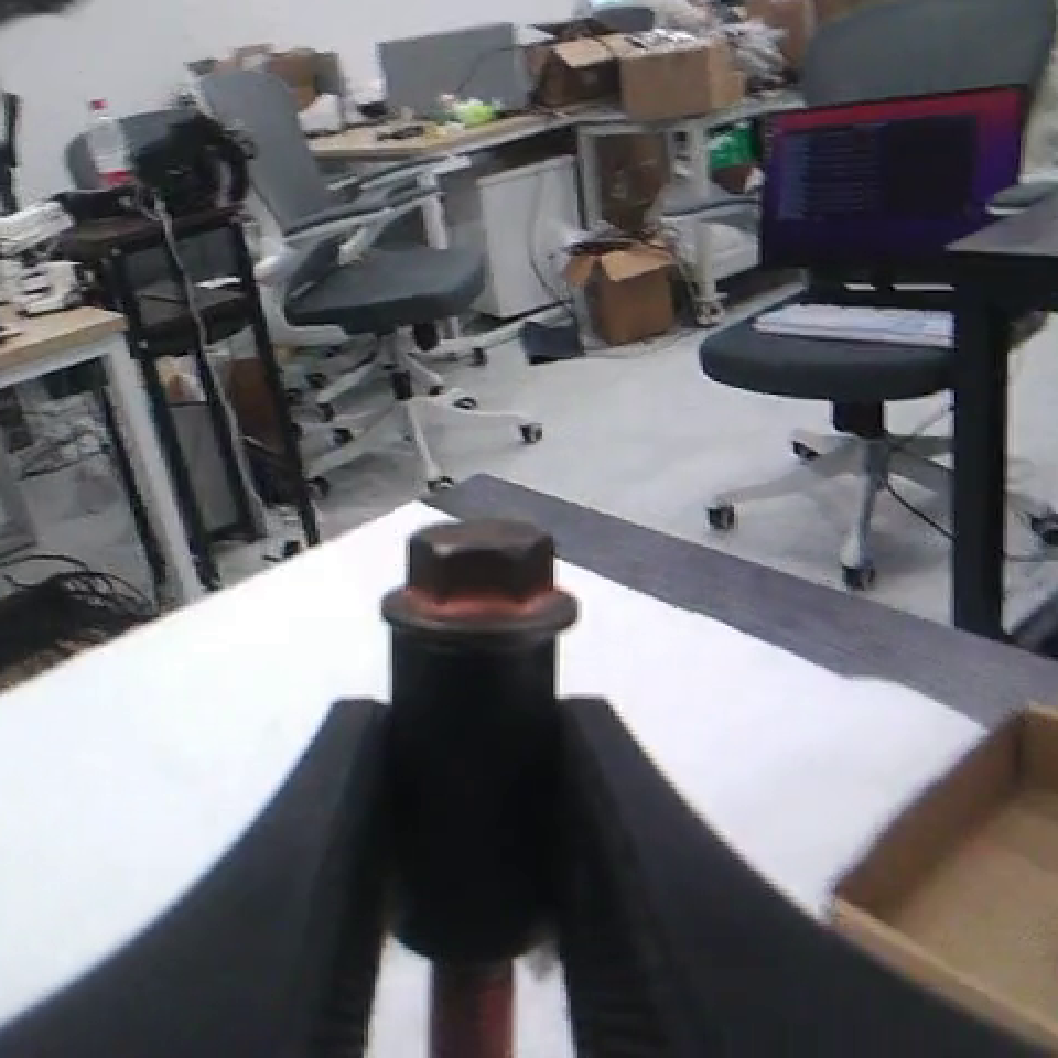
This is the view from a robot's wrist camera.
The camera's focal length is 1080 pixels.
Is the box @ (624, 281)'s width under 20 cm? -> nope
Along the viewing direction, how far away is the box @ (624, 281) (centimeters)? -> 353
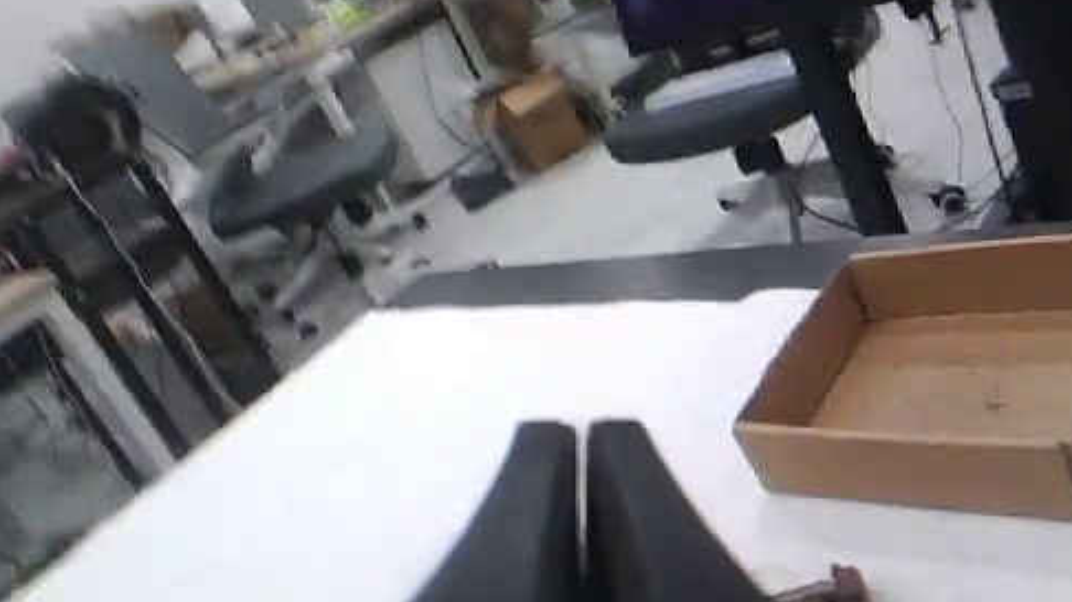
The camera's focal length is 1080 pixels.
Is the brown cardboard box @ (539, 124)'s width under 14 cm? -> nope
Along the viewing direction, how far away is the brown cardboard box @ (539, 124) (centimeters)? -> 376
